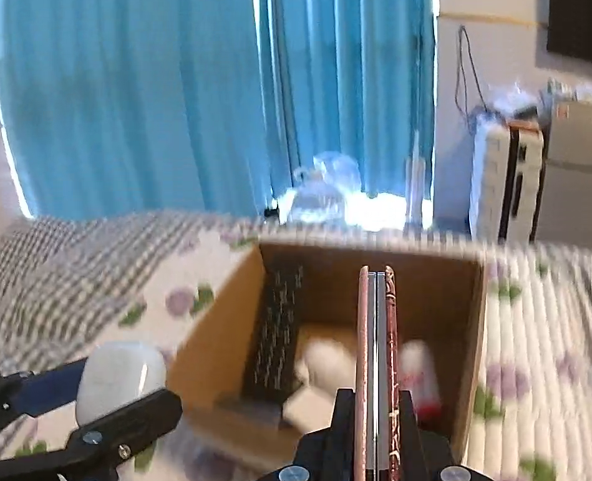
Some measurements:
As seen in the photo, which lies farther from the camera: the point at <321, 466> or the point at <403, 205>? Answer: The point at <403, 205> is more distant.
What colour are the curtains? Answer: The curtains are blue.
is the point at <253, 123> further away than 4 m from cam
Yes or no? Answer: no
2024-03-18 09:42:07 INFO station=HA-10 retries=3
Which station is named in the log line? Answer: The station is HA-10.
Find the distance between the patterned cover at <377, 381> and the camera. Roughly is fine. Answer: 0.1 m from the camera.
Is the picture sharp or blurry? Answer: Somewhat blurry
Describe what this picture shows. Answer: A gripper holds a thin, flat item upright near an open cardboard box on a floral-patterned bed, with curtains and some household items in the background.
How much further from the camera does the point at <428, 141> appear to be than the point at <65, 177>? Roughly is fine. Answer: Around 0.9 m deeper.
